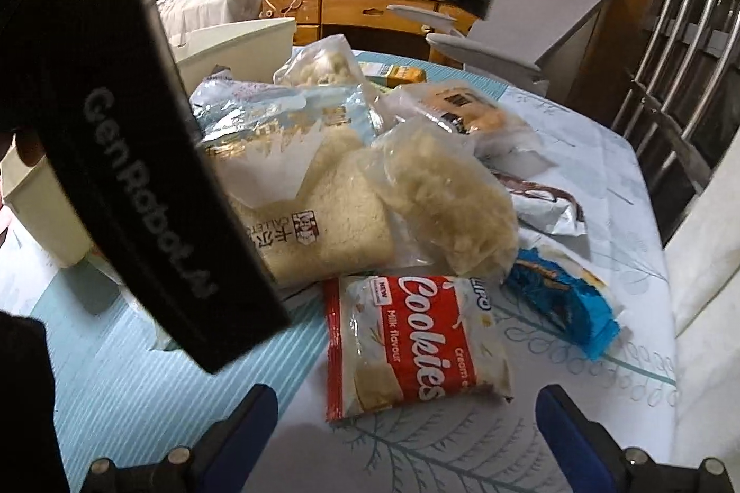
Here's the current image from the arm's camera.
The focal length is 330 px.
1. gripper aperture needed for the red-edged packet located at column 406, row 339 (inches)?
3.0 in
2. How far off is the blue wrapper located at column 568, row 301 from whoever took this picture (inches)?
6.1 in
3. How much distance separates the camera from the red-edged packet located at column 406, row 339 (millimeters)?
136 mm
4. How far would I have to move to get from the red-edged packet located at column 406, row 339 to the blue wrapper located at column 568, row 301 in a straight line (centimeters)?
8.8 cm
